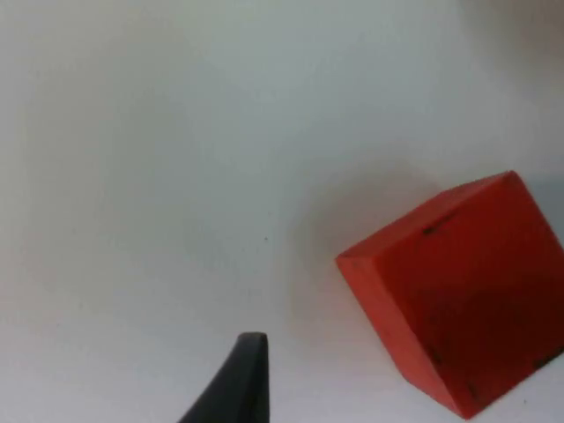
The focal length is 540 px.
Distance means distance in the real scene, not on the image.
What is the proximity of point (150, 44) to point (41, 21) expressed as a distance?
38 mm

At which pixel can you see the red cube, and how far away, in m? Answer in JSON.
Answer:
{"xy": [457, 295], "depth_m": 0.146}

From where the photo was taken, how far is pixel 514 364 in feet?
0.476

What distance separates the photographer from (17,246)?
181 mm

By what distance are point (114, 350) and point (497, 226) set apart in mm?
127

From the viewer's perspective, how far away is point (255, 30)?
0.656ft

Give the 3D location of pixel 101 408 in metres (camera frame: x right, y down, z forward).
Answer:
(-0.060, 0.061, 0.179)

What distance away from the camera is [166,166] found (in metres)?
0.190

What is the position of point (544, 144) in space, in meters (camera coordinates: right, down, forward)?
(0.099, -0.029, 0.208)

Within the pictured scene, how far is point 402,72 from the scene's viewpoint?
0.205 meters

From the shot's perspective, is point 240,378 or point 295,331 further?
point 295,331

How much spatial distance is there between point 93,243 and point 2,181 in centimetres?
3.7

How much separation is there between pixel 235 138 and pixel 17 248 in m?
0.082

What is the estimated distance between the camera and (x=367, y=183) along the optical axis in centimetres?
19.8

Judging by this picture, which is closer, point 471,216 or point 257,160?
point 471,216

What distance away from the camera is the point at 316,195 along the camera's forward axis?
0.195 m

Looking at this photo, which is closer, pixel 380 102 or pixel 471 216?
pixel 471 216

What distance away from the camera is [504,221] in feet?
0.492
